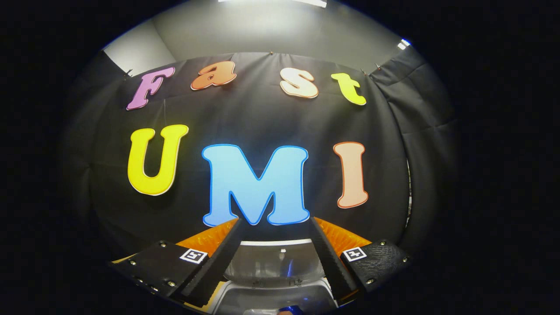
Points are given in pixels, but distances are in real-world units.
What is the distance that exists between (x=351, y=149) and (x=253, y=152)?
0.348 metres

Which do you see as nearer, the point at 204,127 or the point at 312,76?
the point at 204,127

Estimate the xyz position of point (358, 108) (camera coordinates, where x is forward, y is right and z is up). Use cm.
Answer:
(51.3, 37.1, 27.0)

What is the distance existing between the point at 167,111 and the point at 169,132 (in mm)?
125

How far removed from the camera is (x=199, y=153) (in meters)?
0.394

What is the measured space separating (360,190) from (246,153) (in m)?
0.425

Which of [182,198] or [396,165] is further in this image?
[396,165]

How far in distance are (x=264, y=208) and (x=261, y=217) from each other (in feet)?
0.109

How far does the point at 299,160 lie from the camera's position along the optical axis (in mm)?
429

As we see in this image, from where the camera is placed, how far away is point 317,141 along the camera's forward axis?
0.456 metres

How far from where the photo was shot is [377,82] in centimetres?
54.9

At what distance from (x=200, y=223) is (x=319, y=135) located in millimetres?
511

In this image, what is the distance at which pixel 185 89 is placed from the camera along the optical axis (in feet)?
1.433

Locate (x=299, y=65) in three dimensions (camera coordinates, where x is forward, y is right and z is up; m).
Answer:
(0.527, 0.114, 0.531)

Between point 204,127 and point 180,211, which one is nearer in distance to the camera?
point 180,211

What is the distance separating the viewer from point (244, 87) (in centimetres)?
47.2

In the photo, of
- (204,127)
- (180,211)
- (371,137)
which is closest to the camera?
(180,211)

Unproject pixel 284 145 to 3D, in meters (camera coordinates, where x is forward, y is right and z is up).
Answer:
(0.437, 0.024, 0.058)

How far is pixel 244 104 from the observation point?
456 millimetres

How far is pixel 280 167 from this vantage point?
0.416m

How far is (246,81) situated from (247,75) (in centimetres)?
4.8

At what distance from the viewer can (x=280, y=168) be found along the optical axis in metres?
0.416

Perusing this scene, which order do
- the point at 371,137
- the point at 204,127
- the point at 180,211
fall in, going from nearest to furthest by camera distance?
1. the point at 180,211
2. the point at 204,127
3. the point at 371,137
